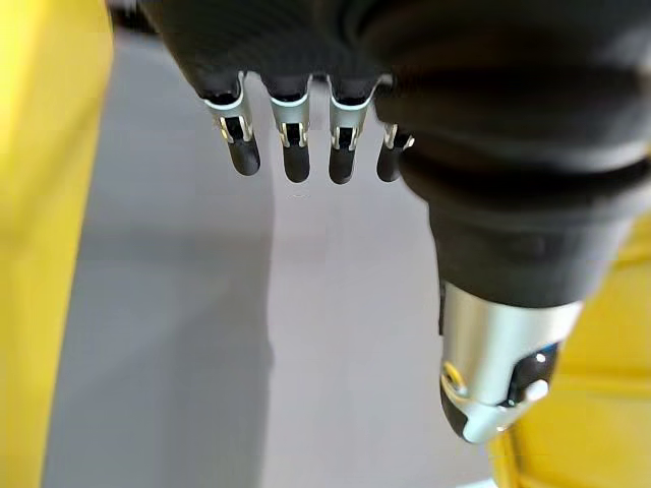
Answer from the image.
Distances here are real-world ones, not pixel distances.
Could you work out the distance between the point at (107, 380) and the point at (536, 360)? 68.9 cm.
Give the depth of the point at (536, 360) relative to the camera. 5.9 cm.
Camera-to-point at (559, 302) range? 5.3 cm.
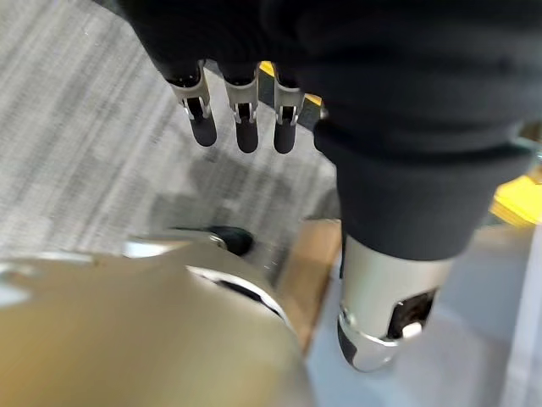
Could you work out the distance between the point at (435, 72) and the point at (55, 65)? 71.9 cm.
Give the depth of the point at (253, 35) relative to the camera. 6.2 cm.
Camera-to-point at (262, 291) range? 15.3 cm.
